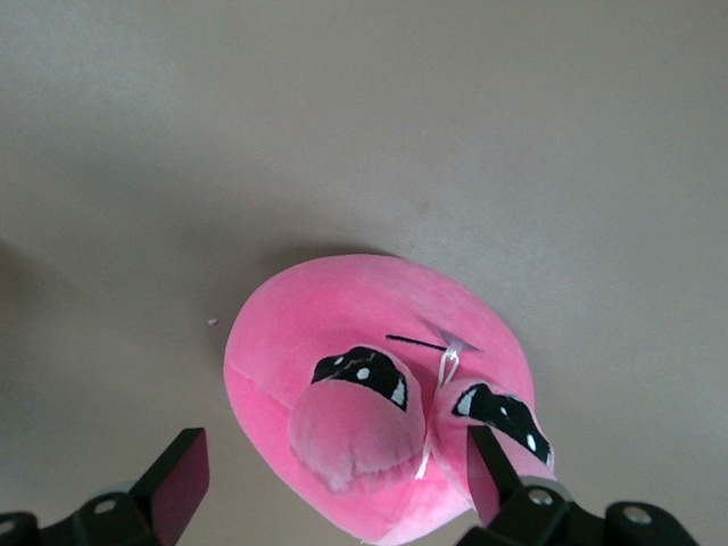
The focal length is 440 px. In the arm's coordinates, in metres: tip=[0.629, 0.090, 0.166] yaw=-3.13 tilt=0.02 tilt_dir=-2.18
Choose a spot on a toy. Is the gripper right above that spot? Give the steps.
Toy: at (364, 398)
Going straight down, the gripper lands at: (337, 435)
Offset right in the picture ~ 0.010 m
Offset up in the picture ~ 0.016 m
Picture right, in the arm's axes = (cos(yaw), sin(yaw)) = (cos(-3.13), sin(-3.13)) = (-1.000, -0.012)
Picture up, in the arm's axes = (-sin(yaw), cos(yaw)) = (0.012, -1.000)
Move = offset right * picture right + offset up * picture up = 0.010 * (-1.000, -0.012) + 0.016 * (0.012, -1.000) = (-0.010, -0.016) m
Target = tip + move = (0.629, 0.090) + (-0.010, -0.016) = (0.619, 0.074) m
Length of the move = sqrt((-0.010)**2 + (-0.016)**2) = 0.019 m
Lined up (within 0.02 m)? 0.019 < 0.02, so yes
